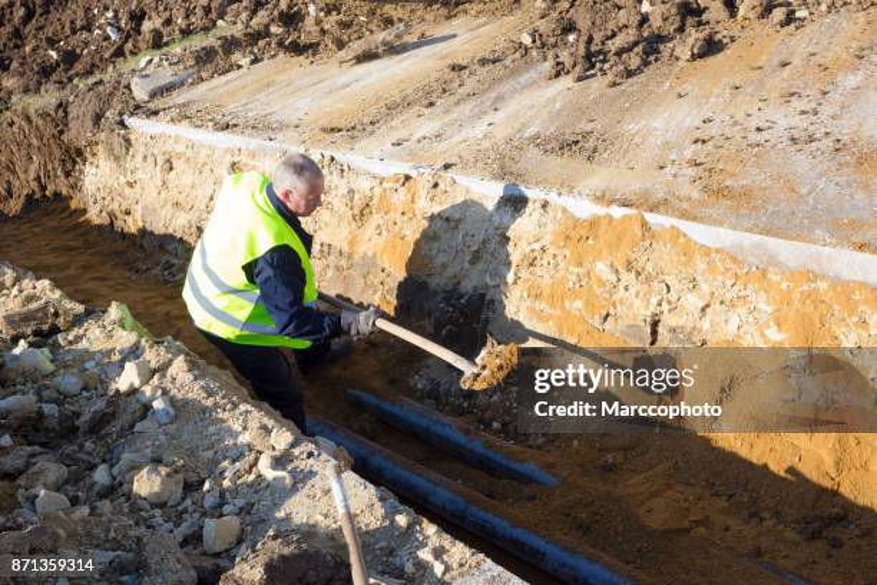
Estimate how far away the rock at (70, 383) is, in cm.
469.5
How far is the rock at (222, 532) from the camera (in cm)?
346.3
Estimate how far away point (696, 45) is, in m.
7.320
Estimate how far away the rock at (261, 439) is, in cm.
404.1
